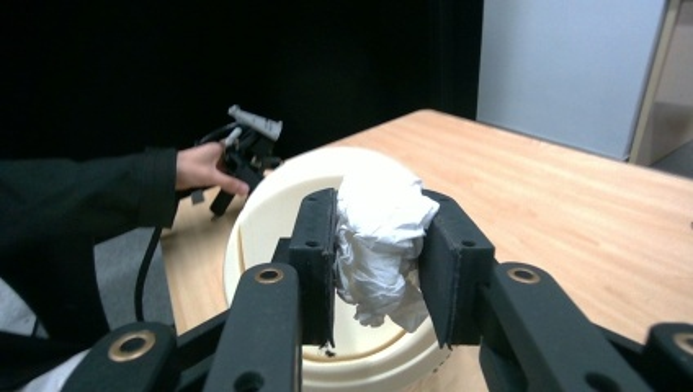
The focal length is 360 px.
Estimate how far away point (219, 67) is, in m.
1.476
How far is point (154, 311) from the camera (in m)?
1.435
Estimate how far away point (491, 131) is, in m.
0.657
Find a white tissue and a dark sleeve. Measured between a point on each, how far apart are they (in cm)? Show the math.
White tissue: pixel (373, 267), depth ≈ 8.9 cm
Dark sleeve: pixel (92, 200), depth ≈ 40.1 cm
Difference in the image plane ≈ 29.5 cm
Depth difference = 40.1 - 8.9 = 31.2 cm
Straight-line distance = sqrt(difference in the image plane^2 + depth difference^2) = sqrt(29.5^2 + 31.2^2) = 42.9 cm
